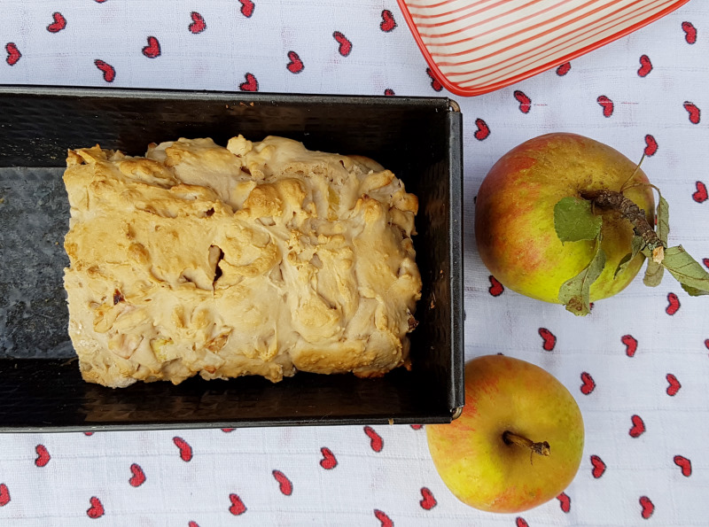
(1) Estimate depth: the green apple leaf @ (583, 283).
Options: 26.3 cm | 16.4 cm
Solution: 26.3 cm
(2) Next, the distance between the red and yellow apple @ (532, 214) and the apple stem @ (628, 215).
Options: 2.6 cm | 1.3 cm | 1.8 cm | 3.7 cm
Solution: 3.7 cm
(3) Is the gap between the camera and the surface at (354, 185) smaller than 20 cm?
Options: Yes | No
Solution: No
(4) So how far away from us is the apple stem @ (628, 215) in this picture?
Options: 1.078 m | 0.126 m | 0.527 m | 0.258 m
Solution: 0.258 m
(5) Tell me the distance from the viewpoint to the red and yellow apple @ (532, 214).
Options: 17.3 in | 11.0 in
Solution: 11.0 in
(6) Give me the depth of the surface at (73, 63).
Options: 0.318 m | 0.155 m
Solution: 0.318 m
